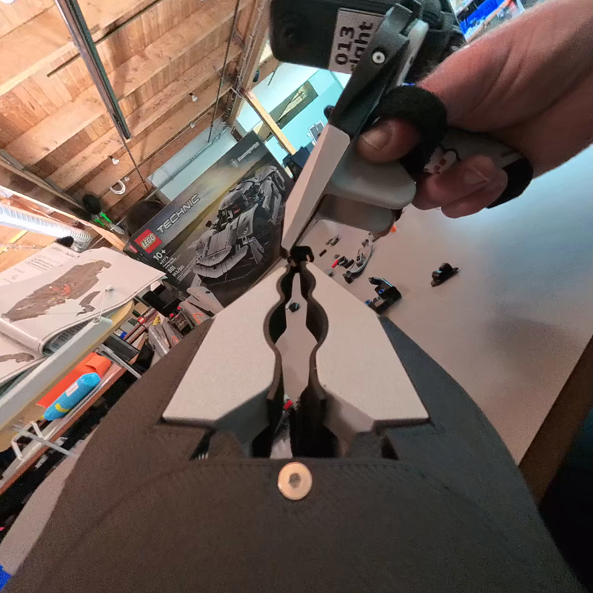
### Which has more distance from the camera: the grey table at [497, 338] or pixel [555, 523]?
Pixel [555, 523]

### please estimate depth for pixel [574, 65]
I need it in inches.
Approximately 4.8 inches

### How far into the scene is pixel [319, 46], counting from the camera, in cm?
Approximately 18.7 centimeters

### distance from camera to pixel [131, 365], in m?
Approximately 1.457 meters

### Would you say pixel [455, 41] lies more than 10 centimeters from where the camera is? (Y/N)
Y

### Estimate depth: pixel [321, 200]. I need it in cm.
Approximately 17.0 centimeters

